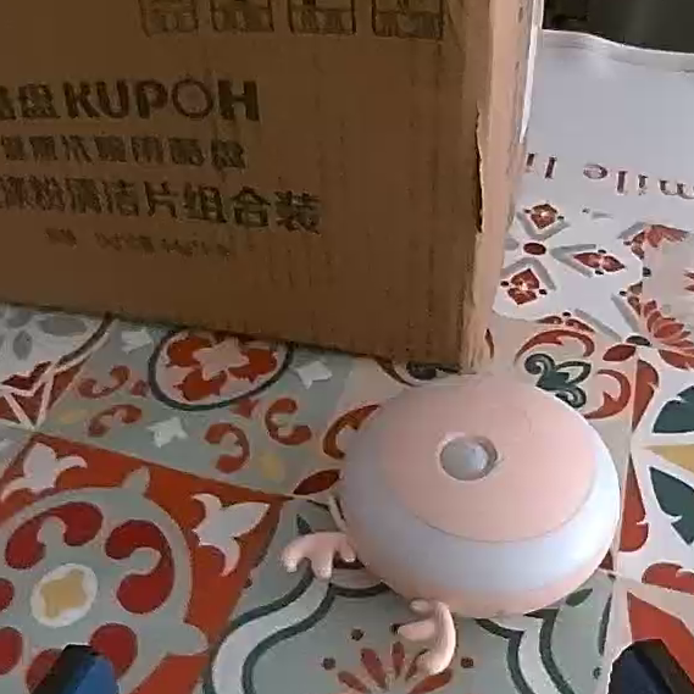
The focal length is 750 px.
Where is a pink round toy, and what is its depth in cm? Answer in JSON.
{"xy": [481, 489], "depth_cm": 16.9}
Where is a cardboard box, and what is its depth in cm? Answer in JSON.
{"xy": [203, 99], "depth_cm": 18.8}
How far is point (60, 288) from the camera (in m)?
0.26
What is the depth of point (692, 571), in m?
0.19
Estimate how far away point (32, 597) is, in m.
0.19
